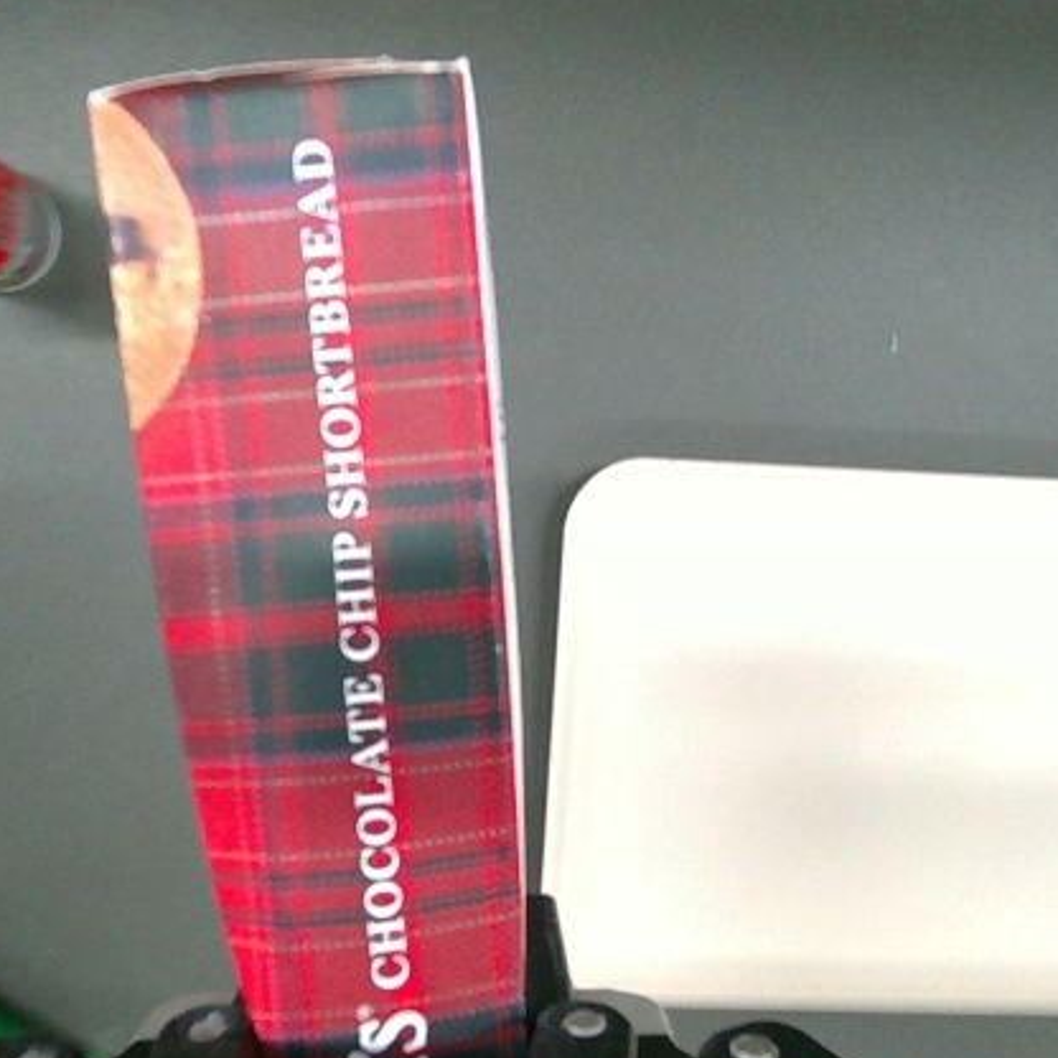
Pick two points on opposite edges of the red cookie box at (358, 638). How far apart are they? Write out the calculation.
Physical size ≈ 3.7 cm
Edge pixels: (169, 656), (513, 624)
Size in pixels = √((513 − 169)² + (656 − 624)²) = 345 px
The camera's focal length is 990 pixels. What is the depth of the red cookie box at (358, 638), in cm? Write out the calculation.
Depth = focal length × physical size ÷ size in pixels = 990 × 3.7 ÷ 345 = 10.6 cm
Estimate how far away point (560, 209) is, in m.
0.440
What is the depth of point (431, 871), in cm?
11.1
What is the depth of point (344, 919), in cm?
11.1
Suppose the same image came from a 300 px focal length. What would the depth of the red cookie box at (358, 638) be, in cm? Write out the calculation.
Depth = focal length × physical size ÷ size in pixels = 300 × 3.7 ÷ 345 = 3.2 cm
